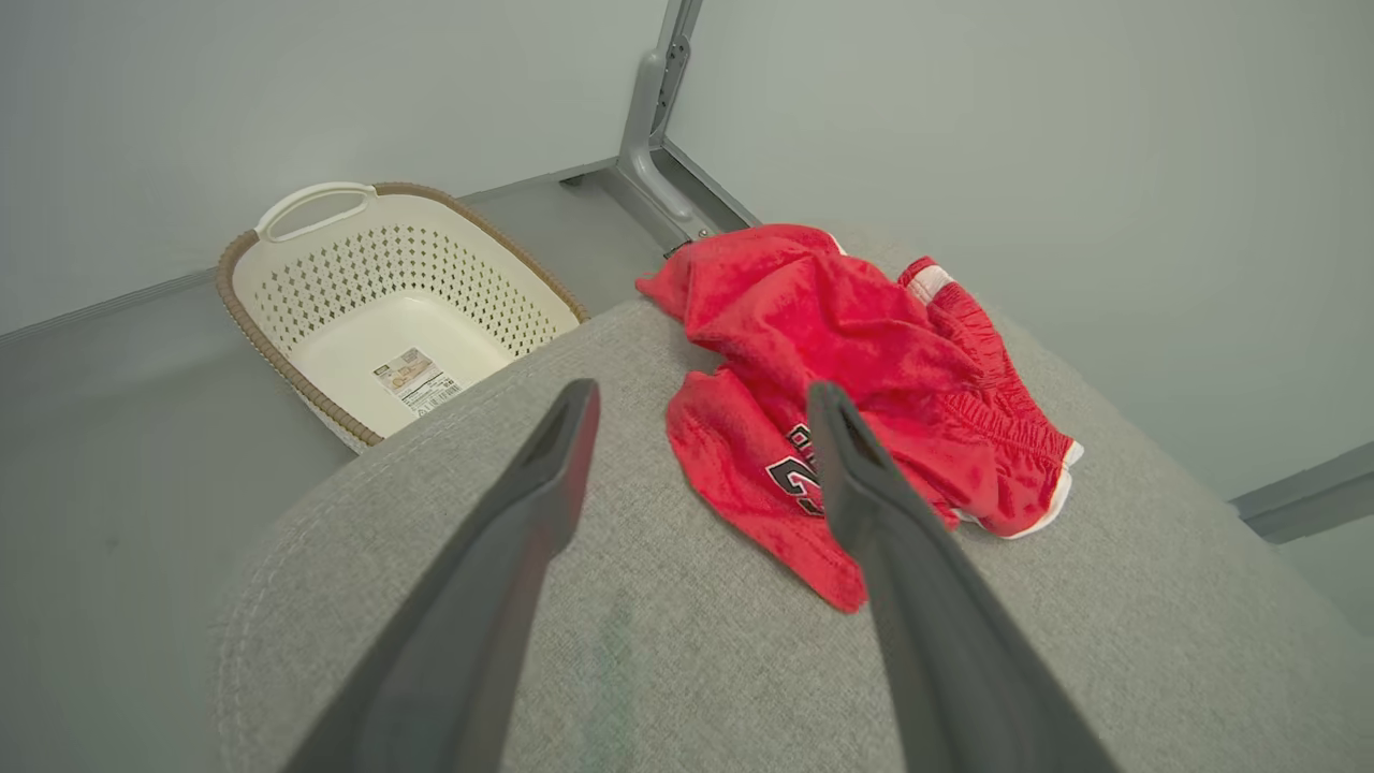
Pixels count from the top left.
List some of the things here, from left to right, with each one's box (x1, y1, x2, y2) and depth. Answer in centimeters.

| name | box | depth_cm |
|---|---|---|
| white plastic laundry basket | [217, 183, 586, 452] | 62.5 |
| red clothing | [637, 225, 1081, 612] | 24.4 |

